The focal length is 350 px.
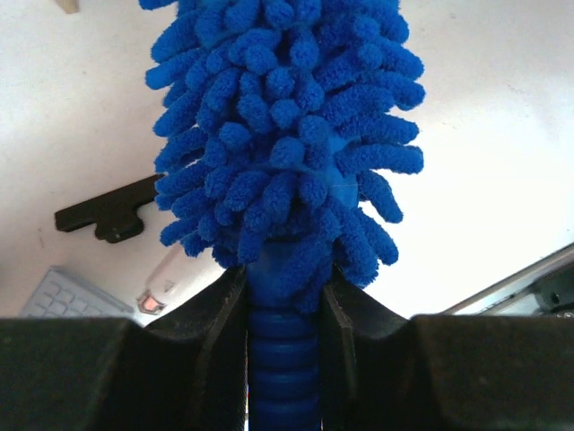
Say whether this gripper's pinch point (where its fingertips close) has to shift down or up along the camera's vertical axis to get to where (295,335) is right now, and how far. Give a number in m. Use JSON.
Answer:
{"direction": "down", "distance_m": 0.020}

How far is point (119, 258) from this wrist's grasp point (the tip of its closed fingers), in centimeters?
21.8

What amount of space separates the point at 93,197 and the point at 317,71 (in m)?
0.269

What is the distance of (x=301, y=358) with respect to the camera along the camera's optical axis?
0.362ft

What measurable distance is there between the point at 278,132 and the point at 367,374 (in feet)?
0.248

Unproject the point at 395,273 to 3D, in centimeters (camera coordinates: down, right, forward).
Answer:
(5.4, 9.9, 32.5)

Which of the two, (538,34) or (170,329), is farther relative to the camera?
(538,34)

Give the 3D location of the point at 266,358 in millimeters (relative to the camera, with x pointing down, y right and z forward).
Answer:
(45, -6, 110)

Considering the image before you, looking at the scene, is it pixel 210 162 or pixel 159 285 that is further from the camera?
pixel 159 285

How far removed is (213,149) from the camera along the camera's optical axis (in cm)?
11.1

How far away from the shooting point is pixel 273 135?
4.29 inches

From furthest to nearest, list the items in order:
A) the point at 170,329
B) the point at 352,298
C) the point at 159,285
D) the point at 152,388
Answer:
the point at 159,285
the point at 352,298
the point at 170,329
the point at 152,388

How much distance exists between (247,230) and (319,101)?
0.145 feet

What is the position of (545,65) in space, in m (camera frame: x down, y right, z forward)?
(-0.149, 0.257, 0.346)

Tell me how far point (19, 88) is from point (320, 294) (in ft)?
1.155

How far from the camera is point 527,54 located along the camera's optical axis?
0.346 metres

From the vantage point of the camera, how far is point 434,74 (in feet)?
1.108

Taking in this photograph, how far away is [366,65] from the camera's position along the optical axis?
103mm

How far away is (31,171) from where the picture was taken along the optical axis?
1.013ft

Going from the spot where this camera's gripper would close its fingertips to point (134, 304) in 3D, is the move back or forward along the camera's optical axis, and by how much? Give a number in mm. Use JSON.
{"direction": "forward", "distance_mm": 159}

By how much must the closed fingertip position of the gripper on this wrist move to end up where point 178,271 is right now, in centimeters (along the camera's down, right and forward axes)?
(3.0, -9.1, 15.2)

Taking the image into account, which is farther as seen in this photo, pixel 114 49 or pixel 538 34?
pixel 538 34

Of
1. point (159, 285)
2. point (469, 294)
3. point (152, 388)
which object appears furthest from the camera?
point (469, 294)

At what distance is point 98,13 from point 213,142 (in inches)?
11.93

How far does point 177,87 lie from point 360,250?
3.35 inches

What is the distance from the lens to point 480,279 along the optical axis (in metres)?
0.330

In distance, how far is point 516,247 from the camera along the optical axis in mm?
334
